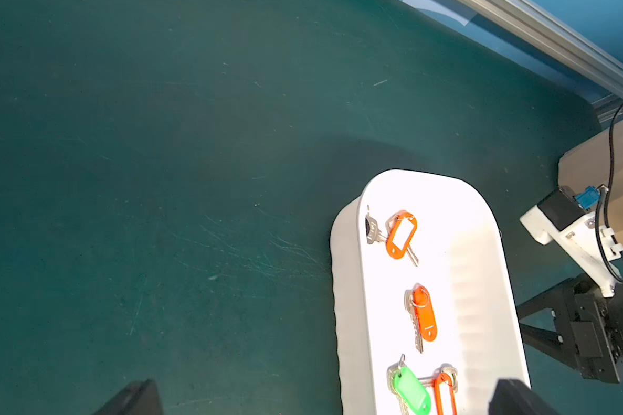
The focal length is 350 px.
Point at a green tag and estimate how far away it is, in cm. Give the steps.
Position in the image: (407, 386)
Edges: (395, 371), (429, 412)
Size in pixels = √((429 − 395)² + (412 − 371)²) = 53 px
Actual size ≈ 4.6 cm
Distance = focal length × actual size / size in pixels = 350 × 4.6 / 53 = 30.4 cm
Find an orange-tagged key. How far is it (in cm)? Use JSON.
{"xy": [421, 296], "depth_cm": 33.0}
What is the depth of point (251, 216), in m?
0.277
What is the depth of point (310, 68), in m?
0.346
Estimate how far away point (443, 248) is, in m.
0.353
